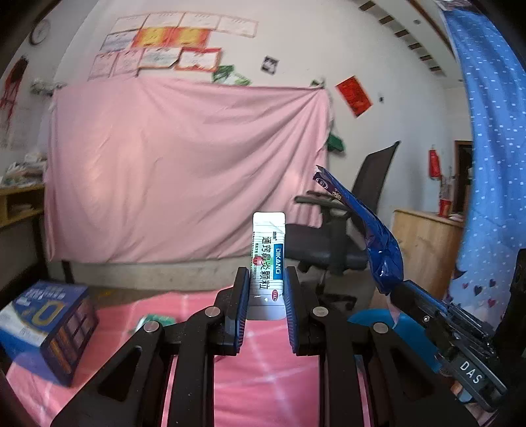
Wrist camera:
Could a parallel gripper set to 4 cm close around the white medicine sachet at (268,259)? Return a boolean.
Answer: true
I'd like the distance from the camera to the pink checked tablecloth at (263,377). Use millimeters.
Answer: 205 mm
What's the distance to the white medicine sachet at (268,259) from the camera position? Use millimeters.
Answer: 126 mm
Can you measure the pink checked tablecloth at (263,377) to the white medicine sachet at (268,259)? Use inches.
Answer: 7.7 in
